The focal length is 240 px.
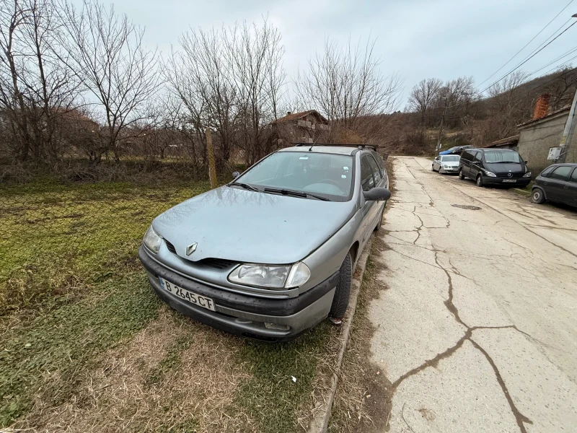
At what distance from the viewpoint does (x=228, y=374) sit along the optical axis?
5.33ft

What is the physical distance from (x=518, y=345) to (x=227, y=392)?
8.13ft

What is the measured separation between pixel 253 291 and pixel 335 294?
82cm

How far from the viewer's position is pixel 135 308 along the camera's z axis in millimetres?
2172

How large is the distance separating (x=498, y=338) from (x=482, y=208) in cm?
634

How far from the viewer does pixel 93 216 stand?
4.44 metres

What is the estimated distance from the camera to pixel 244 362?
5.60 feet

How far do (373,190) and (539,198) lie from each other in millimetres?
8673

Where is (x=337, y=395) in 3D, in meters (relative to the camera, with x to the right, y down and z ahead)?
(0.33, 1.20, 1.60)

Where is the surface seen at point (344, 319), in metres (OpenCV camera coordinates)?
(0.52, 0.95, 2.21)

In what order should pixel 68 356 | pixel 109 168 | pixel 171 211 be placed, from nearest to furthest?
pixel 68 356 < pixel 171 211 < pixel 109 168

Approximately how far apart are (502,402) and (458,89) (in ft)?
204

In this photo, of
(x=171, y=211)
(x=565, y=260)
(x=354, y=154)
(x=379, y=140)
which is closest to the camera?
(x=171, y=211)

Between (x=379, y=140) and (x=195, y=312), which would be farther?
(x=379, y=140)

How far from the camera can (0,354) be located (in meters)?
1.65

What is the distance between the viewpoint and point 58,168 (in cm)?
707

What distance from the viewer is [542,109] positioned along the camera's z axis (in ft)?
42.9

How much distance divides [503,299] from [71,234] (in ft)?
18.9

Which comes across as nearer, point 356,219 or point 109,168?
point 356,219

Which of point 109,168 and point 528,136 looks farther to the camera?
point 528,136

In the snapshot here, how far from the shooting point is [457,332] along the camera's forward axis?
223 cm

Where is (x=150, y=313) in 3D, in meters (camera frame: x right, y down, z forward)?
(-1.23, 0.86, 2.12)

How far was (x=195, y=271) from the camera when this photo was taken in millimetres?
1607
